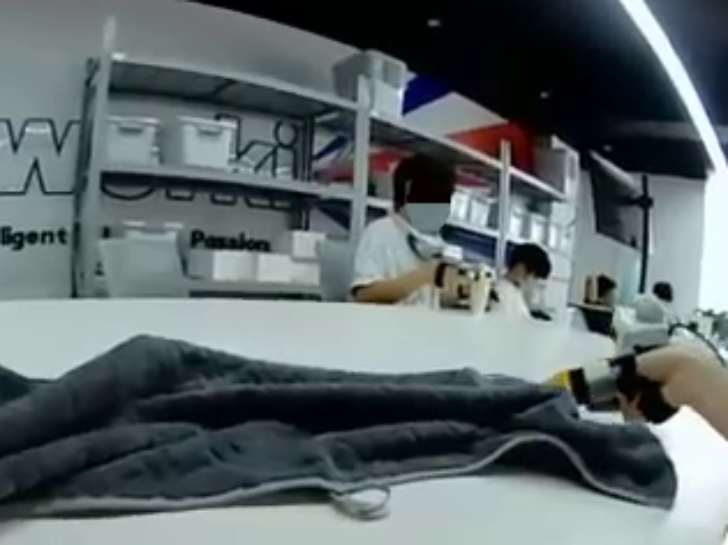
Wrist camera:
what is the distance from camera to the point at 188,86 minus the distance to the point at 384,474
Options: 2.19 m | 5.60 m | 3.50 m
2.19 m
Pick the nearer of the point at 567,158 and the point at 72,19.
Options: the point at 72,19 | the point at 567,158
the point at 72,19
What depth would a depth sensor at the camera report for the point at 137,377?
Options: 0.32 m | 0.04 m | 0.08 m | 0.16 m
0.32 m
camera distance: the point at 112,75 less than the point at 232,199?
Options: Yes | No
Yes
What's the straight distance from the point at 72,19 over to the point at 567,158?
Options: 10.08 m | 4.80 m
4.80 m
